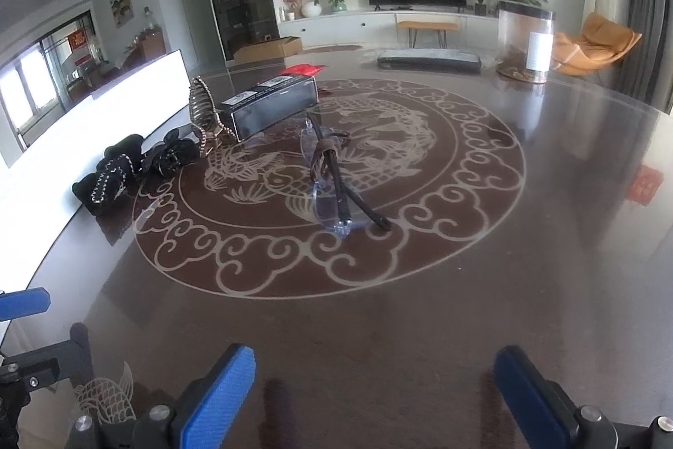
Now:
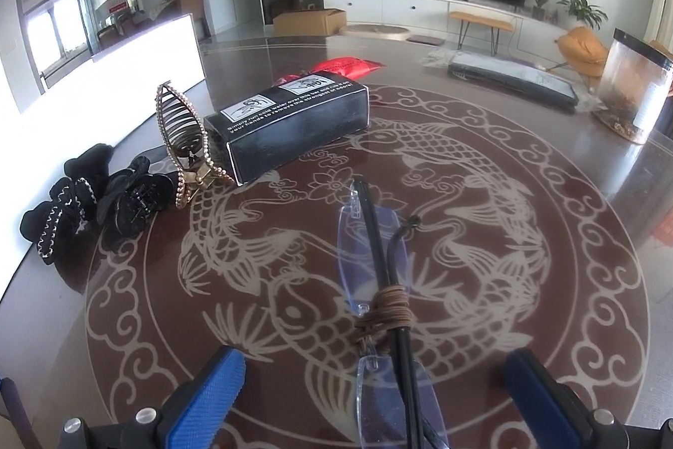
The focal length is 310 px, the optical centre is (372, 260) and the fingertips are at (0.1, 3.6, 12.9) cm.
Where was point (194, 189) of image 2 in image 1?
[210, 147]
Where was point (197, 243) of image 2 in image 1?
[216, 170]
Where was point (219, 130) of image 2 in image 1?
[224, 110]
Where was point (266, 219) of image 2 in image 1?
[258, 151]
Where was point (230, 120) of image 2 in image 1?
[230, 104]
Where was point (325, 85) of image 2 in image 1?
[287, 79]
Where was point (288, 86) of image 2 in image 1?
[263, 84]
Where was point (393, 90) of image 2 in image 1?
[335, 81]
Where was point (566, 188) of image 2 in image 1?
[455, 109]
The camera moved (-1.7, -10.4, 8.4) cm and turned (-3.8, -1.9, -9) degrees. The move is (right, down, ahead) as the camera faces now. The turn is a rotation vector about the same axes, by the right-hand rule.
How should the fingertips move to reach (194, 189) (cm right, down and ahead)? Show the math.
Match in image 1: (210, 147)
Lens distortion: too large to triangulate
Estimated depth ≈ 16.3 cm
Right of the camera ≈ -10.8 cm
Down from the camera ≈ -4.3 cm
Offset = (right, down, depth) - fingertips = (-10.8, -4.3, 16.3) - (0.1, 3.6, 12.9) = (-10.9, -7.9, 3.4) cm
Would closing now pinch that exact spot? no
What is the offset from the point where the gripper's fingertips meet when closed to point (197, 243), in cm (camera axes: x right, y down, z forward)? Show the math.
Match in image 1: (216, 170)
Lens distortion: too large to triangulate
Estimated depth ≈ 14.9 cm
Right of the camera ≈ -9.5 cm
Down from the camera ≈ -1.0 cm
Offset = (right, down, depth) - fingertips = (-9.5, -1.0, 14.9) - (0.1, 3.6, 12.9) = (-9.6, -4.6, 2.0) cm
Would closing now pinch that exact spot? no
